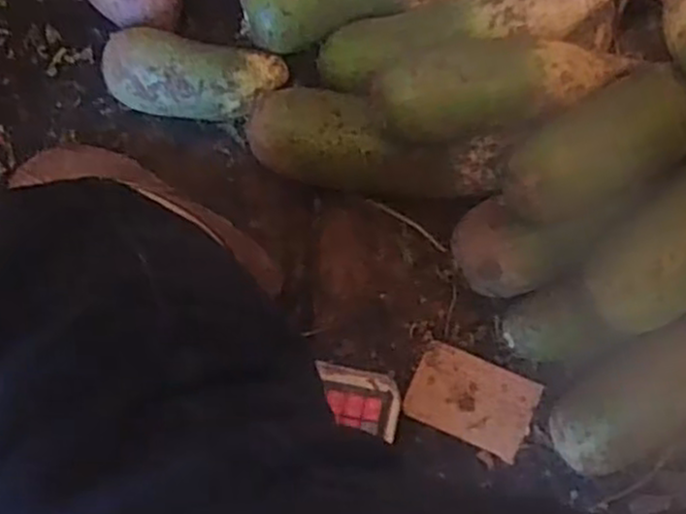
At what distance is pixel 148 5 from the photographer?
1.975 ft

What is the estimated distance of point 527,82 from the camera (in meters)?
0.487

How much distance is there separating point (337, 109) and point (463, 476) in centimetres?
29.1

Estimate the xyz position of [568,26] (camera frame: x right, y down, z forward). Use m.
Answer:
(0.150, -0.153, 0.520)

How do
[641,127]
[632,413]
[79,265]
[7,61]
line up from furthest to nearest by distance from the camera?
[7,61] > [632,413] > [641,127] > [79,265]

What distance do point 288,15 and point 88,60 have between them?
194mm

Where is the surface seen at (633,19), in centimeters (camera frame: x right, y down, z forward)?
(20.8, -17.0, 55.9)

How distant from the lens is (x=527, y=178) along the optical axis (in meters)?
0.474

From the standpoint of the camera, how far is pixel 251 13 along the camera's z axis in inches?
22.96

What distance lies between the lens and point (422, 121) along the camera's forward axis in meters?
0.490

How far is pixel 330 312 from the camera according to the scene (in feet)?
2.047

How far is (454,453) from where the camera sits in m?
0.595

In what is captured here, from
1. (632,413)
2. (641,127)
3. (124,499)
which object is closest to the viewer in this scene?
(124,499)

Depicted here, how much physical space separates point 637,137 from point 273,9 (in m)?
0.275

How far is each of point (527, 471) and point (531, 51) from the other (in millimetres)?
308

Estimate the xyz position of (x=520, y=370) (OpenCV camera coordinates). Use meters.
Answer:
(0.135, 0.087, 0.595)

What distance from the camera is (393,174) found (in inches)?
21.98

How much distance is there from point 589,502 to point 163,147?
17.15 inches

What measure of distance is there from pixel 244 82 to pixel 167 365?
40.1 cm

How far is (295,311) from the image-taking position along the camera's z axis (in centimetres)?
61.8

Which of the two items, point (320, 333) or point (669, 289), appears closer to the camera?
point (669, 289)

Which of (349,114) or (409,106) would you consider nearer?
(409,106)

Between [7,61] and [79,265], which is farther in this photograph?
[7,61]
